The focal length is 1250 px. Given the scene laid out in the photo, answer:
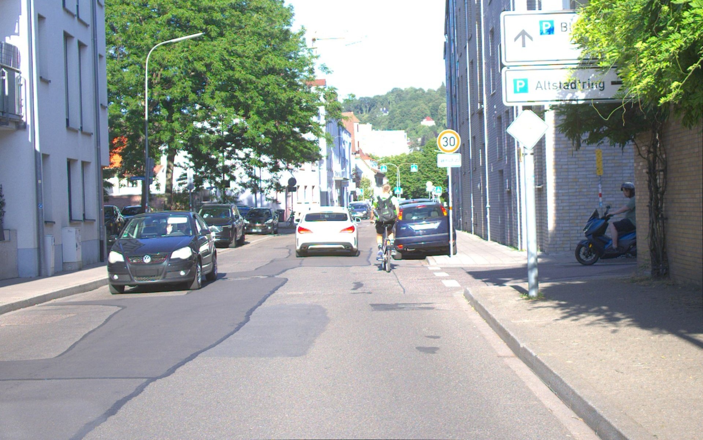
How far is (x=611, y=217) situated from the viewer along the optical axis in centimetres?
2621

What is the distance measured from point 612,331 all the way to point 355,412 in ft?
14.5

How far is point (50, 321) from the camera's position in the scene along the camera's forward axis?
18.7 m

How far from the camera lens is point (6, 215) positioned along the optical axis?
26.0 m

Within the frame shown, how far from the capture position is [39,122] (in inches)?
1069

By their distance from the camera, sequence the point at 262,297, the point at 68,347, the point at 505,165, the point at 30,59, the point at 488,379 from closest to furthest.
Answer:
1. the point at 488,379
2. the point at 68,347
3. the point at 262,297
4. the point at 30,59
5. the point at 505,165

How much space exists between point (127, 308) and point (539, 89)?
7417mm

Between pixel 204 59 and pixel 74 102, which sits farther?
pixel 204 59

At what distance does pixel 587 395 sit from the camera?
30.6 feet

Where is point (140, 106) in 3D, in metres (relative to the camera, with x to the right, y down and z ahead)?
(-9.07, -4.73, 54.63)

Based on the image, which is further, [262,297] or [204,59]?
[204,59]

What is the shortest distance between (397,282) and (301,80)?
40537 mm

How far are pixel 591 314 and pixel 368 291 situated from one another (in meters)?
6.73

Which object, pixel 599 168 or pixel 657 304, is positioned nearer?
pixel 657 304

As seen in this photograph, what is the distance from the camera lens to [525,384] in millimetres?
10868

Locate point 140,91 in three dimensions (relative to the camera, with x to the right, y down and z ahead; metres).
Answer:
(-9.24, -5.46, 55.46)

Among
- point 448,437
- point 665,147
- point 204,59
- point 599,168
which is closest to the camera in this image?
point 448,437

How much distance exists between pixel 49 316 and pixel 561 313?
27.0 feet

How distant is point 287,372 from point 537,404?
292 centimetres

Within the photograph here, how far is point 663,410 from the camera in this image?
862 centimetres

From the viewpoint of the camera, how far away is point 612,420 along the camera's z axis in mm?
8385

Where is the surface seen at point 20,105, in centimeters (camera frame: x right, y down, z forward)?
(-682, -227, 2604)

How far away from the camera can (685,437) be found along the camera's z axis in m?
7.65
